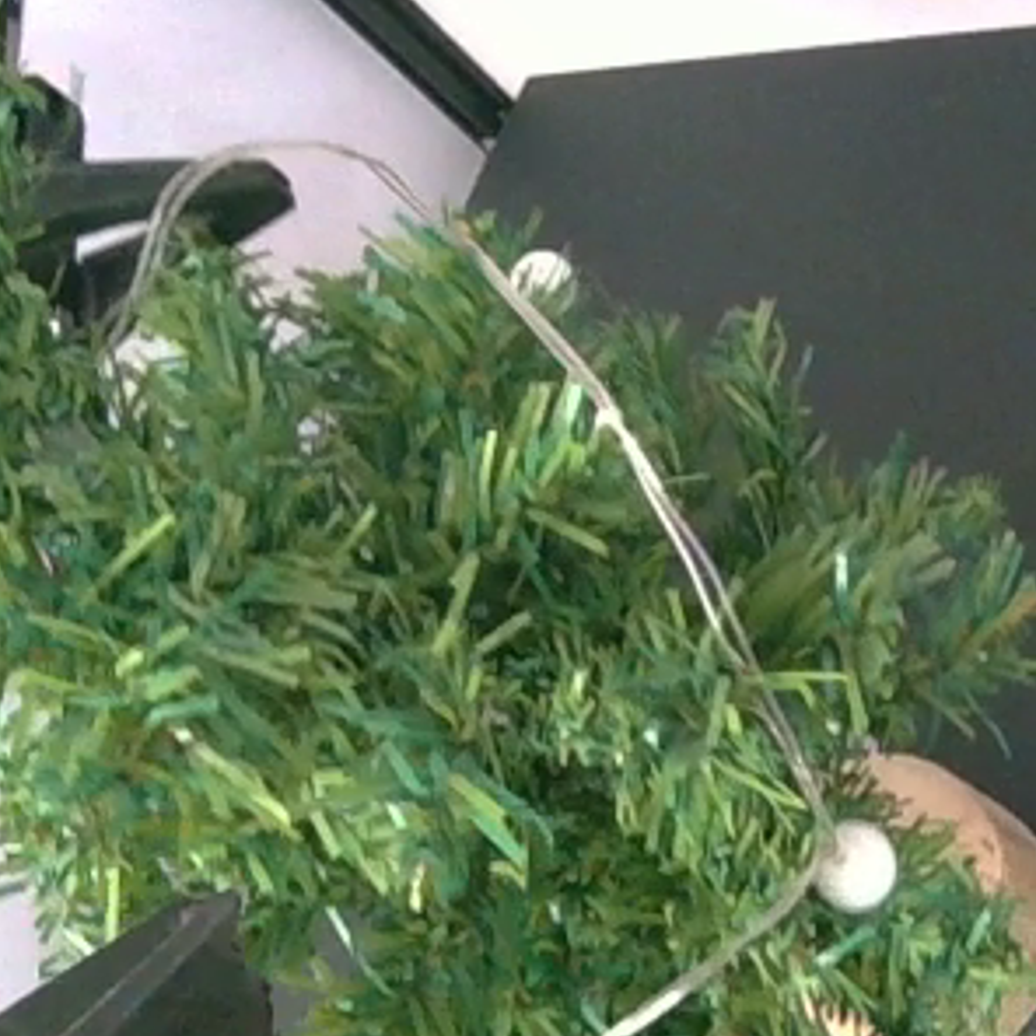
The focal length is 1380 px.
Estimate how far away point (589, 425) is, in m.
0.230
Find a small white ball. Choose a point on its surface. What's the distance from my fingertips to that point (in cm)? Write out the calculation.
Where the fingertips would meet: pixel (746, 960), depth ≈ 9.6 cm
Small white ball: pixel (855, 873), depth ≈ 24.2 cm
Forward = object depth - fingertip depth = 24.2 - 9.6 = 14.6 cm
Right of the fingertips ≈ 2.4 cm
Down from the fingertips ≈ 3.6 cm
Straight-line distance = √(forward² + right² + down²) = √(14.6² + 2.4² + 3.6²) = 15.2 cm
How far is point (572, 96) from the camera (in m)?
0.836
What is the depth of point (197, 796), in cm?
19.5
